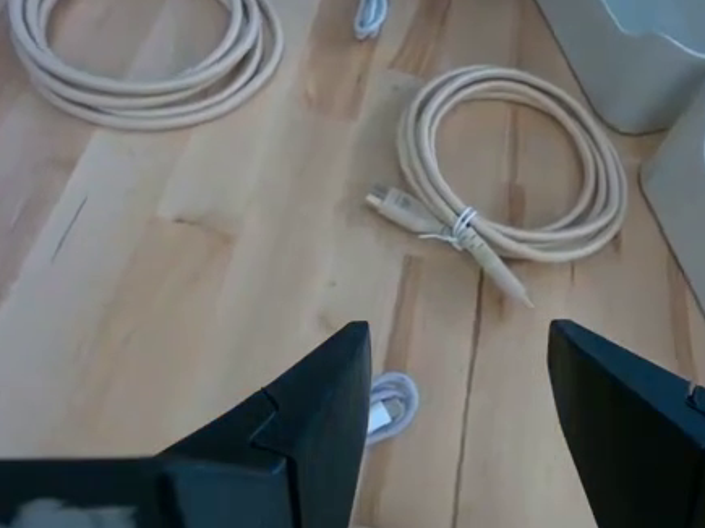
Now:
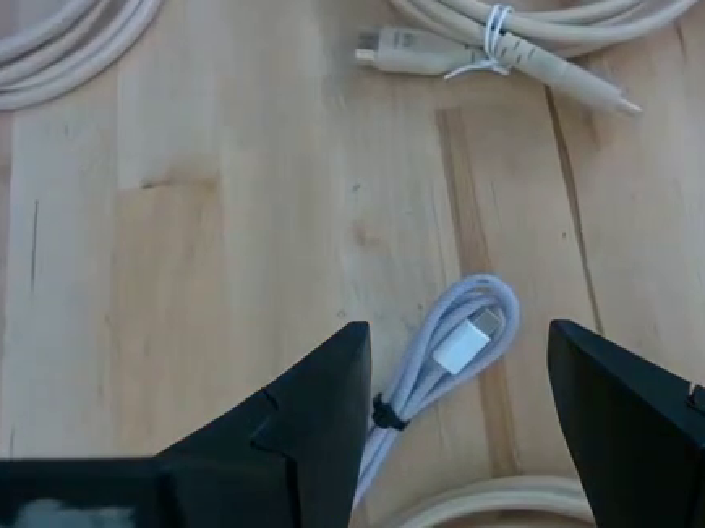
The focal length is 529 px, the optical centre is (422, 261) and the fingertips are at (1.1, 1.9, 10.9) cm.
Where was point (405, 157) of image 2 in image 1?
[374, 278]
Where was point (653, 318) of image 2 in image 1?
[500, 444]
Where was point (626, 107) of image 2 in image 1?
[525, 302]
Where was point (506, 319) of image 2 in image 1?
[406, 410]
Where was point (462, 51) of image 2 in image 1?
[437, 223]
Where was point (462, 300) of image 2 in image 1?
[381, 387]
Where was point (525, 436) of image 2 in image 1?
[389, 501]
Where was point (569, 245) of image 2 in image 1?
[461, 378]
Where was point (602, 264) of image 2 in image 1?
[478, 398]
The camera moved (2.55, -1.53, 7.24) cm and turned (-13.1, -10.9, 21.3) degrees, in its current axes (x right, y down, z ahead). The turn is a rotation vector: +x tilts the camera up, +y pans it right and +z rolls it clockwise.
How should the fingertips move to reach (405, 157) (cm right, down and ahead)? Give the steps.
In image 1: (374, 278)
Lens distortion: small
Corrected for the turn = (374, 278) rotated by (13.1, 10.9, -21.3) degrees = (460, 156)
Shift in x = 460 − 405 = 55 px
Pixels from centre = 460 − 422 = 38 px
Depth = (focal length × move right − pixels from centre × move ahead) ÷ shift = (529 × 2.55 − 38 × 7.24) ÷ 55 = (1348.95 − 275.12) ÷ 55 = 1073.83 ÷ 55 = 19.5 cm
Right of the camera = (x − centre x) × depth ÷ focal length = (405 − 422) × 19.5 ÷ 529 = -0.6 cm
Down from the camera = (y − centre y) × depth ÷ focal length = (157 − 261) × 19.5 ÷ 529 = -3.8 cm
Offset = (right, down, depth) − fingertips = (-0.6, -3.8, 19.5) − (1.1, 1.9, 10.9) = (-1.7, -5.7, 8.6) cm
Between the fingers? no
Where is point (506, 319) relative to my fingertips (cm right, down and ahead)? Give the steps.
In image 1: (406, 410)
Lens distortion: small
Corrected for the turn = (406, 410) rotated by (13.1, 10.9, -21.3) degrees = (537, 267)
Shift in y = 267 − 319 = -52 px
Pixels from centre = 267 − 261 = 6 px
Depth = (focal length × move down − pixels from centre × move ahead) ÷ shift = (529 × (-1.53) − 6 × 7.24) ÷ (-52) = (-809.37 − 43.44) ÷ (-52) = -852.81 ÷ (-52) = 16.4 cm
Right of the camera = (x − centre x) × depth ÷ focal length = (506 − 422) × 16.4 ÷ 529 = 2.6 cm
Down from the camera = (y − centre y) × depth ÷ focal length = (319 − 261) × 16.4 ÷ 529 = 1.8 cm
Offset = (right, down, depth) − fingertips = (2.6, 1.8, 16.4) − (1.1, 1.9, 10.9) = (1.5, -0.1, 5.5) cm
Between the fingers? no
